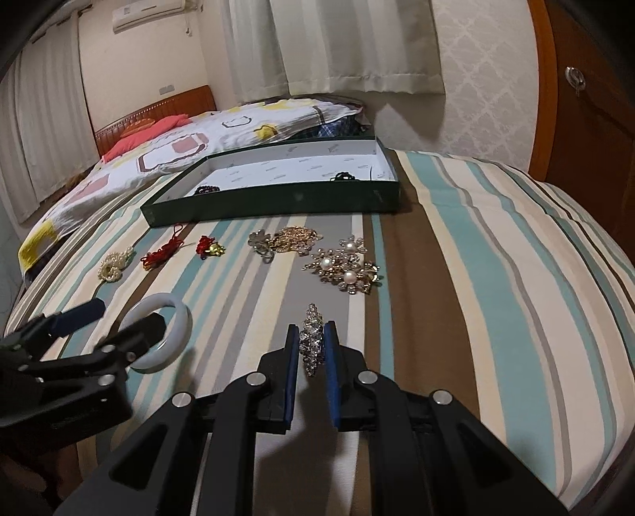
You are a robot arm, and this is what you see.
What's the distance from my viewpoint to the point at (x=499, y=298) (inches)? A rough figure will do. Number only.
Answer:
5
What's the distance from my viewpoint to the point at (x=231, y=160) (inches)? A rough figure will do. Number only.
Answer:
16
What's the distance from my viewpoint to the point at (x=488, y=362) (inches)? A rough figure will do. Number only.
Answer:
4
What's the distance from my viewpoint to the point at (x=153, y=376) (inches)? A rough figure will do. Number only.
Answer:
5
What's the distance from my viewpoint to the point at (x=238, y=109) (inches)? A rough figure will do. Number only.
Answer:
51
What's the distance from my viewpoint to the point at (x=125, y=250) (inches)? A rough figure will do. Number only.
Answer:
10
